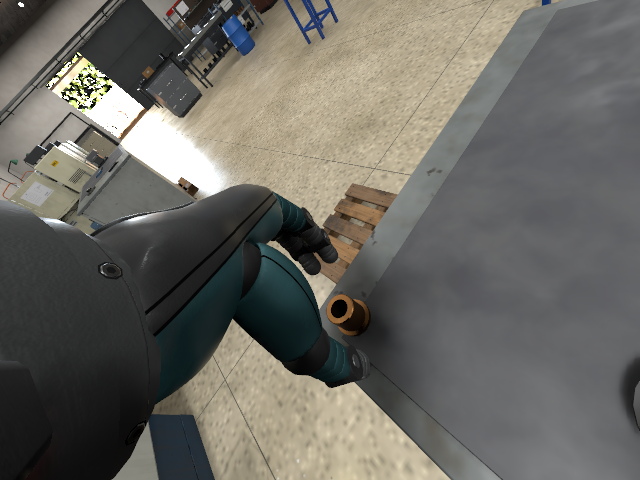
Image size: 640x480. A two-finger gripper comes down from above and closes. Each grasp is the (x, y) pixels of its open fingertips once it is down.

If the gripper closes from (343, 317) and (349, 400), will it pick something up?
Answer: No

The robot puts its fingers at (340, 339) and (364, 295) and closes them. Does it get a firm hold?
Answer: Yes

